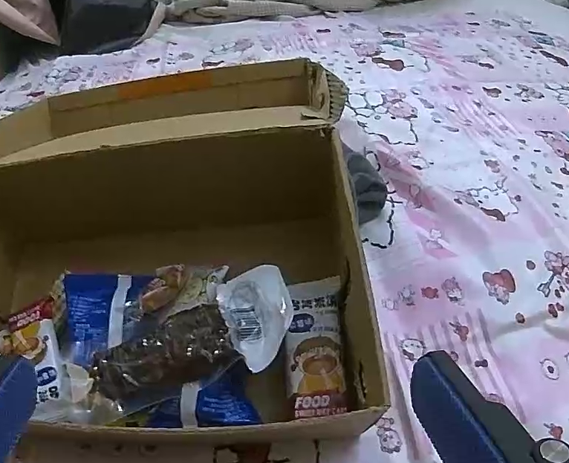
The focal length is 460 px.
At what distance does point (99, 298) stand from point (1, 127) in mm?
197

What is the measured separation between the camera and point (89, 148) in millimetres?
293

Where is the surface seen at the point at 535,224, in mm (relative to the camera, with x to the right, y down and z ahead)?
(233, -5, 379)

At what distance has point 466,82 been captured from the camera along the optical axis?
1.981 feet

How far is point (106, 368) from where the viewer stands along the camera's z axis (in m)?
0.257

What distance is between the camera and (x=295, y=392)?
268 millimetres

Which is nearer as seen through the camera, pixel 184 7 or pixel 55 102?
pixel 55 102

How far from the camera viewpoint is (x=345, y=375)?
27.5 centimetres

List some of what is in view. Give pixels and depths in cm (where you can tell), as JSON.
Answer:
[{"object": "blue pack", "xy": [97, 308], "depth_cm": 29.4}, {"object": "clear bag", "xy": [168, 352]}, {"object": "open cardboard box", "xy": [160, 191], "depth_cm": 33.3}]

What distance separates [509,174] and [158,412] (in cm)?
39.6

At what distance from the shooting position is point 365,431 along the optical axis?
0.901 ft

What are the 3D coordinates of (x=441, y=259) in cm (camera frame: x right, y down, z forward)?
(13.1, 2.3, 36.5)

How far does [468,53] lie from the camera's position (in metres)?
0.681

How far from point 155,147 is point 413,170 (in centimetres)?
26.2

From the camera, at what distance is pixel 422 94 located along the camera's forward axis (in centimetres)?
57.8

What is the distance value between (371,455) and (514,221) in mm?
247

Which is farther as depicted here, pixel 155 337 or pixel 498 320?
pixel 498 320

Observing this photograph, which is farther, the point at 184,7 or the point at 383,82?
the point at 184,7
